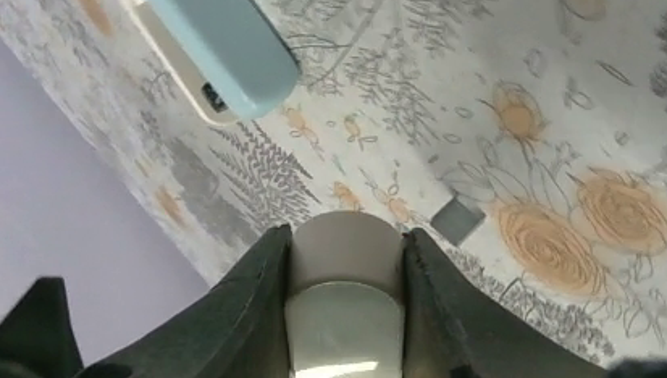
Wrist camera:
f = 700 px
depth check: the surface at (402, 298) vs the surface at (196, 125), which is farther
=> The surface at (196, 125)
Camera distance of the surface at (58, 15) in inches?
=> About 19.9in
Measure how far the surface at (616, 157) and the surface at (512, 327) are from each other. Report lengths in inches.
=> About 3.8in
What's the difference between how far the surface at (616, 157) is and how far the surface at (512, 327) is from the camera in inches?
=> About 3.2in
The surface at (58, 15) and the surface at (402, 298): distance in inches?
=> About 18.1in
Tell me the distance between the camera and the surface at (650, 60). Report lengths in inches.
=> About 5.7in
